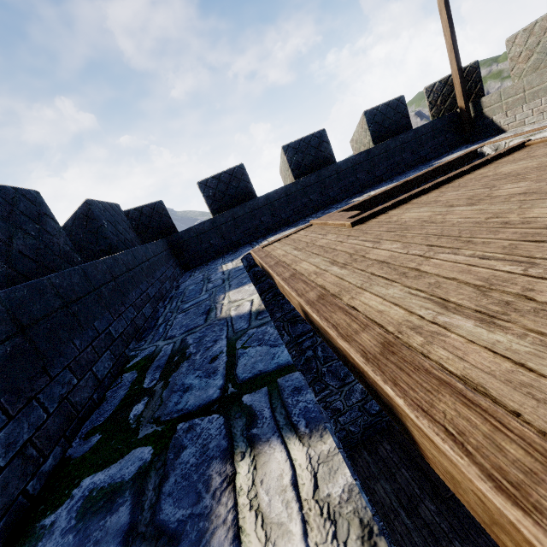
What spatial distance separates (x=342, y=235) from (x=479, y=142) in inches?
251

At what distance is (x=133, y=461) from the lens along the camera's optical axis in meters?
1.33

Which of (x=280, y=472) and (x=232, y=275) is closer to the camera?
(x=280, y=472)

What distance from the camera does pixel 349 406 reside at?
7.35 metres

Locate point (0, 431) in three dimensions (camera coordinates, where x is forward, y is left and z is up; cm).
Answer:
(138, 137, -79)

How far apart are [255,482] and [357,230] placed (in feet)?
11.1

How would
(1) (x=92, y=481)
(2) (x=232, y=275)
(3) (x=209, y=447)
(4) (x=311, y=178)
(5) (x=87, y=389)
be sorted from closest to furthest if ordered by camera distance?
1. (3) (x=209, y=447)
2. (1) (x=92, y=481)
3. (5) (x=87, y=389)
4. (2) (x=232, y=275)
5. (4) (x=311, y=178)

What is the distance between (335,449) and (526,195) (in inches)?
113

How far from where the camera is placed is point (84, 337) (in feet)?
7.55

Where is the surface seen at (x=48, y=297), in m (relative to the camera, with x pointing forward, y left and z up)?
(2.10, 1.73, -0.18)

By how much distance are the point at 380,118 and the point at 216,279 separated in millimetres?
6801

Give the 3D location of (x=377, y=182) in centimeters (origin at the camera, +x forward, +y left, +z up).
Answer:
(786, -298, 262)

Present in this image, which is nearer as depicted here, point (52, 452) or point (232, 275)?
point (52, 452)

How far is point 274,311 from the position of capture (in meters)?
6.36

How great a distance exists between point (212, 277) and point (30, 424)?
3.59 meters

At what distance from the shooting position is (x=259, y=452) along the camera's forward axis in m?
1.08

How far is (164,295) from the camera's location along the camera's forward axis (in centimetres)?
483

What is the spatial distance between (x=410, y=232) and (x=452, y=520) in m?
6.08

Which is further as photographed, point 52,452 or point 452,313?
point 52,452

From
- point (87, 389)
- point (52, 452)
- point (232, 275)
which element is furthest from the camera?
point (232, 275)

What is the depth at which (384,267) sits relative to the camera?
226 cm

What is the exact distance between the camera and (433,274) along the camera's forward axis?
6.05 ft

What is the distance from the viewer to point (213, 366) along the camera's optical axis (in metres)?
1.89
